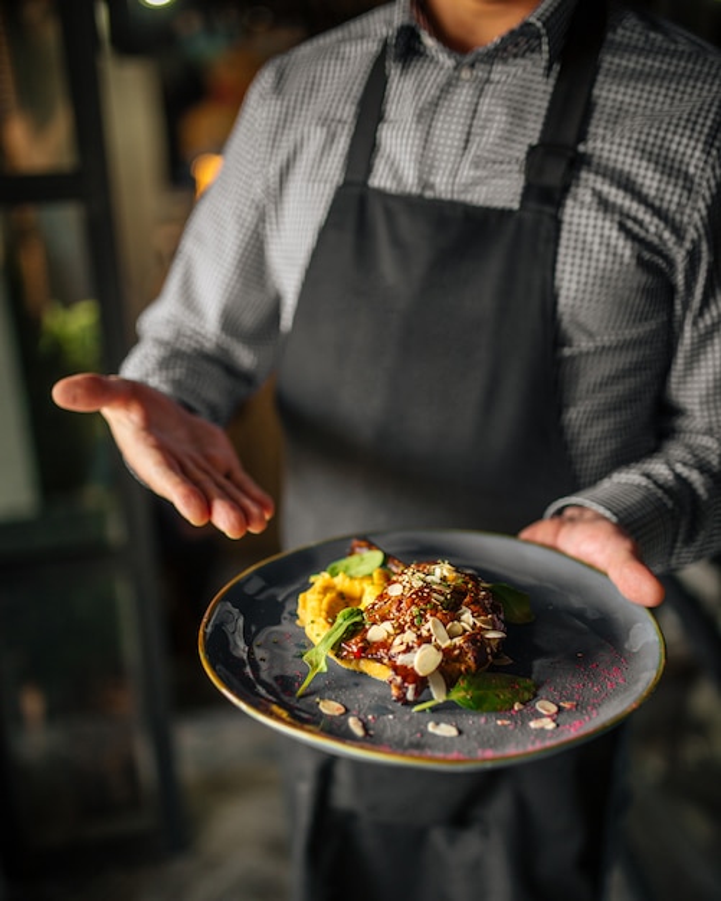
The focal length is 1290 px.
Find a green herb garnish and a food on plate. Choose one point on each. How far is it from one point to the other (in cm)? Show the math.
Green herb garnish: at (487, 693), depth ~ 76.0 cm
Food on plate: at (402, 621), depth ~ 80.9 cm
Offset in the image plane ~ 6.1 cm
Depth offset = 80.9 - 76.0 = 4.9 cm
Total distance = sqrt(offset in the image plane**2 + depth offset**2) = sqrt(6.1**2 + 4.9**2) = 7.8 cm
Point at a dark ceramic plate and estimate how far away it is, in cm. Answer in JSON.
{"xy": [550, 652], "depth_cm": 79.7}
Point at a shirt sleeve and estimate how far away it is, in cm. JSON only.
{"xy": [219, 284], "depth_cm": 109.0}
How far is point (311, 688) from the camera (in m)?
0.76
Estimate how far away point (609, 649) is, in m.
0.78
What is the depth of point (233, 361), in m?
1.12
